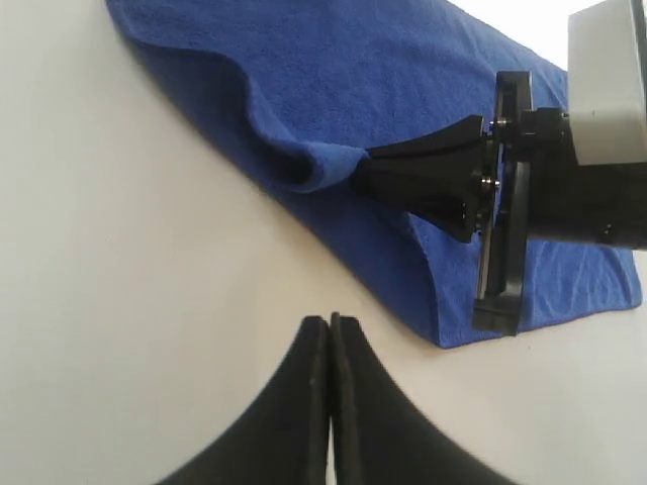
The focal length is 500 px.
- The surface at [85, 239] is how far from the camera, in cm? A rough figure will do. Just the number.
= 20
- What's the depth to the surface at [448, 42], in cm? A rough figure will do. Just the number.
= 41
- Where along the depth axis is the surface at [458, 319], counting from the camera, in cm? A rough figure will do. Just the number.
= 35
